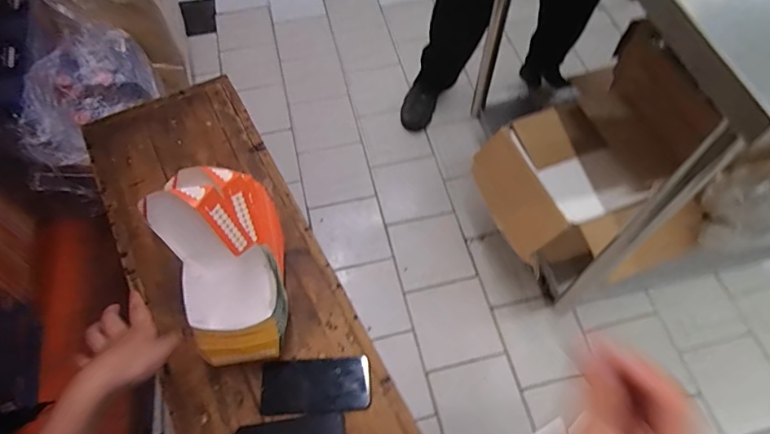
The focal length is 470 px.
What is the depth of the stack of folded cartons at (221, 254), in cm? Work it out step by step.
Edge pixels: (190, 167), (270, 358)
Physical size parallel to the image plane ≈ 28.2 cm
Size in pixels = sqrt((270 - 190)^2 + (358 - 167)^2) = 207 px
Distance = focal length * physical size / size in pixels = 470 * 28.2 / 207 = 64.0 cm
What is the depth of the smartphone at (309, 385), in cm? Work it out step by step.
Edge pixels: (261, 390), (370, 382)
Physical size parallel to the image plane ≈ 15.9 cm
Size in pixels = sqrt((370 - 261)^2 + (390 - 382)^2) = 109 px
Distance = focal length * physical size / size in pixels = 470 * 15.9 / 109 = 68.6 cm
